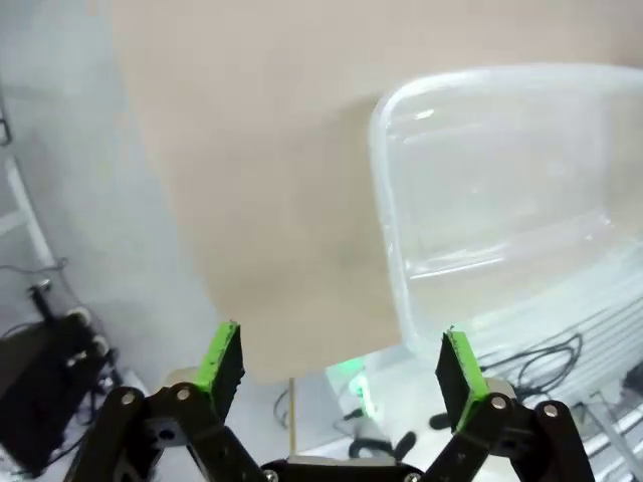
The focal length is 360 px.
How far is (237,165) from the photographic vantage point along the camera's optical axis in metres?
0.304

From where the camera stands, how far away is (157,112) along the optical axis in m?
0.283

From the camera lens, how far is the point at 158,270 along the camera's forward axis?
3.325ft

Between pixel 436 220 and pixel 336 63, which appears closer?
pixel 336 63

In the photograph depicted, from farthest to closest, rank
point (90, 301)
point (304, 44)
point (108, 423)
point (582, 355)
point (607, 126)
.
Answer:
point (90, 301), point (582, 355), point (607, 126), point (304, 44), point (108, 423)

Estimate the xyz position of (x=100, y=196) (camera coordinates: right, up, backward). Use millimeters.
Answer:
(-646, 147, -927)

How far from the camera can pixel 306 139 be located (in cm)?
30.0

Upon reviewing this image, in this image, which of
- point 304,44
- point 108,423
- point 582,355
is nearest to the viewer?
point 108,423

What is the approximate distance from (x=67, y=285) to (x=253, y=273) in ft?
3.417

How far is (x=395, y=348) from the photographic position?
501 mm

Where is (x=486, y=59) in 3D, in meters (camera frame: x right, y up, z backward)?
(0.154, 0.174, -0.284)

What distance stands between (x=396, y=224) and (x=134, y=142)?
0.848 metres

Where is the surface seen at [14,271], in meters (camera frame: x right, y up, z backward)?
(-1.102, -0.090, -0.973)

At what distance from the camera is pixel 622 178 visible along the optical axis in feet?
1.077

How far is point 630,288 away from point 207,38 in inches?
32.63

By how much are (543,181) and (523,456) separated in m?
0.316

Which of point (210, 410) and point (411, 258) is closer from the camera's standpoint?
point (210, 410)

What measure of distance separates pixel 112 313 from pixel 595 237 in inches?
49.60

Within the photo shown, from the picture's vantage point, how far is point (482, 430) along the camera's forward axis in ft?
0.281

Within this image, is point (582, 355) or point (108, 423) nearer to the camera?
point (108, 423)

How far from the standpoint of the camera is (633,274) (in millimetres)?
533

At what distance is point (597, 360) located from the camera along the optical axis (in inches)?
23.66

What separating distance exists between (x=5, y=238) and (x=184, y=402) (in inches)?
53.39
